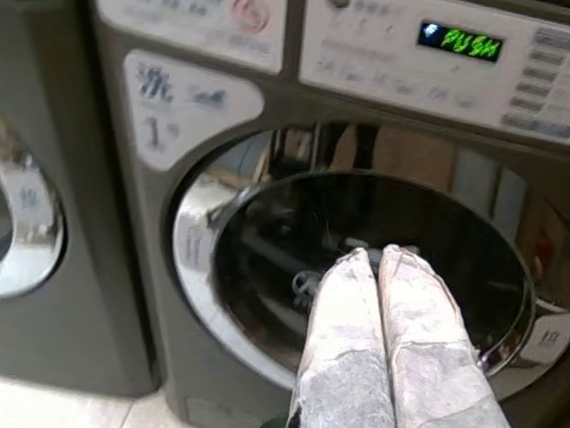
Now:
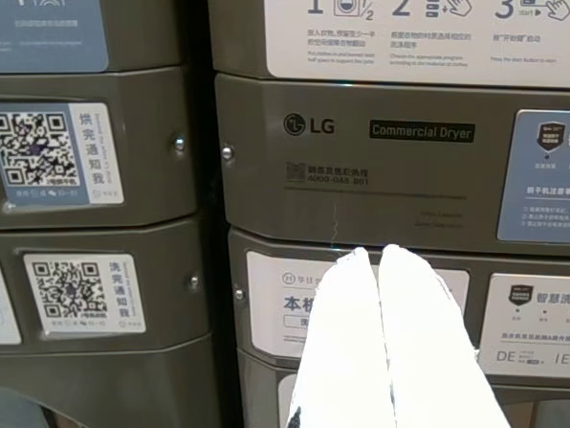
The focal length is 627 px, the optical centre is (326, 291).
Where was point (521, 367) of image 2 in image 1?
[341, 81]
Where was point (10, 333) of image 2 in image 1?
out of view
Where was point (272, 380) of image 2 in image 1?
[120, 52]
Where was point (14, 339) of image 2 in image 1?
out of view
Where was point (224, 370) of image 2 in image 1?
[93, 44]
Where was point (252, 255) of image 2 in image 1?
out of view
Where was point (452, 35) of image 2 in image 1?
out of view
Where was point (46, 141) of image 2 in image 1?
out of view
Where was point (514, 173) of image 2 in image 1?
out of view
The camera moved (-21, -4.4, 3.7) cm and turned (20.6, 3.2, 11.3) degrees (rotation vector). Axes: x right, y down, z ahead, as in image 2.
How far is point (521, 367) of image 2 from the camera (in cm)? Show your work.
Match in image 1: (341, 81)
Lens distortion: small
With the camera's turn undone = (341, 81) rotated by (-20.6, -3.2, -11.3) degrees = (288, 317)
Parallax in x = 288 - 521 = -233 px
Pixels from centre = 288 - 326 = -38 px
Depth = (focal length * move right - pixels from centre * move ahead) / parallax = (627 * (-21) - (-38) * 3.7) / (-233) = (-13167 - (-140.6)) / (-233) = -13026.4 / (-233) = 55.9 cm
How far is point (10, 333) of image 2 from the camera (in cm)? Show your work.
Match in image 1: out of view, so can't triangulate
Depth ~ 59.0 cm
